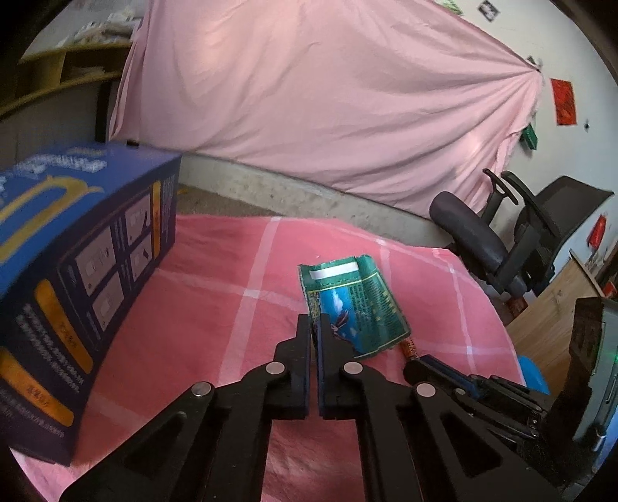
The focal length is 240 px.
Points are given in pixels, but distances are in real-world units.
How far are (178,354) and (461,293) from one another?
0.952 ft

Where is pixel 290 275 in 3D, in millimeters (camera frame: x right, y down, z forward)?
(-15, 11, 177)

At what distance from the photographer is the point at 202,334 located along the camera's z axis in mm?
123

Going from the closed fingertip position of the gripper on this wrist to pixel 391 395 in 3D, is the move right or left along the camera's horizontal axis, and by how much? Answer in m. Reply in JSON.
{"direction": "right", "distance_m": 0.026}

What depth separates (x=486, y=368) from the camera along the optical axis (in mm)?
179

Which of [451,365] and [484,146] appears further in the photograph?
[484,146]

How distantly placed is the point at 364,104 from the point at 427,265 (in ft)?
2.778

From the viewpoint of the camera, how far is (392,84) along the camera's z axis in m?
0.726

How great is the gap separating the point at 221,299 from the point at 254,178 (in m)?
1.023

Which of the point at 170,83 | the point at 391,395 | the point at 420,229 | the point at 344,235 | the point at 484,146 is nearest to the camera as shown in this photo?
the point at 391,395

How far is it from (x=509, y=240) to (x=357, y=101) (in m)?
1.357

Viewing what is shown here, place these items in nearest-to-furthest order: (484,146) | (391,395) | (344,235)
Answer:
(391,395)
(344,235)
(484,146)

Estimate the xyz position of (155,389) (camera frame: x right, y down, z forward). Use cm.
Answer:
(-7.8, 6.5, 8.8)

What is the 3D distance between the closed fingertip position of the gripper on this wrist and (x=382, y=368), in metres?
0.066

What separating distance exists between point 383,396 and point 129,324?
0.455 ft

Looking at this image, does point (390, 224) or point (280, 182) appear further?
point (390, 224)

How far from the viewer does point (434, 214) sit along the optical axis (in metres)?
0.627

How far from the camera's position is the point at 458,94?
70.1cm

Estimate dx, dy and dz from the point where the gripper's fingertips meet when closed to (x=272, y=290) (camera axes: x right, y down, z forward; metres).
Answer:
(-0.026, -0.014, 0.031)

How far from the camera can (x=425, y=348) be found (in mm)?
173

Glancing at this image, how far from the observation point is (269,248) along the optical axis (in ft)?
0.637

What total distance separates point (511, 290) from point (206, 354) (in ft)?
2.614

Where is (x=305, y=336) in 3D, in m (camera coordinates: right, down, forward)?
(-0.002, 0.033, 0.101)

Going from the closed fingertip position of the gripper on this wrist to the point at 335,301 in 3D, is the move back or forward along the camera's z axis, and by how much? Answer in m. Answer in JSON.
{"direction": "forward", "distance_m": 0.022}

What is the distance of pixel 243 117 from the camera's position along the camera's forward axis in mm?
824

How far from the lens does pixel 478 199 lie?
0.956 meters
